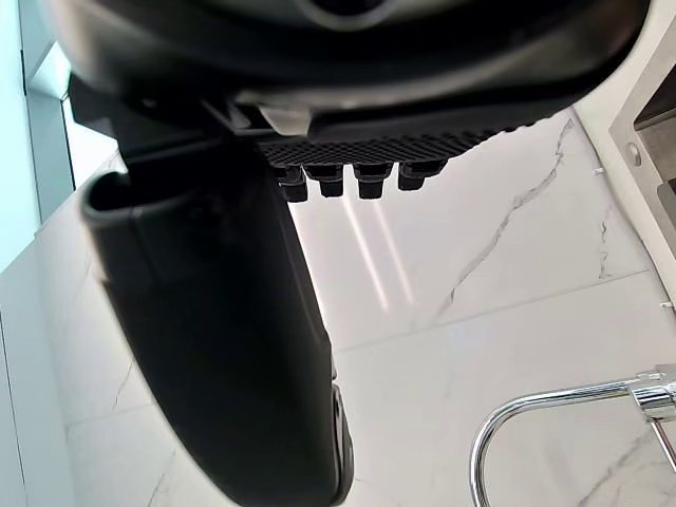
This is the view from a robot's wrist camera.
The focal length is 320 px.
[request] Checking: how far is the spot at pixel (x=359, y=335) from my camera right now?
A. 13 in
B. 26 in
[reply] B
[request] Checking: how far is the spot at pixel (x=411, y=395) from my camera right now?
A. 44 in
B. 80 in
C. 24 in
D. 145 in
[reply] C
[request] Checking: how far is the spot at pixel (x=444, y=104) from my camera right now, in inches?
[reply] 2 in
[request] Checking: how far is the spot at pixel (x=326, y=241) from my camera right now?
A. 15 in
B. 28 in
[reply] B
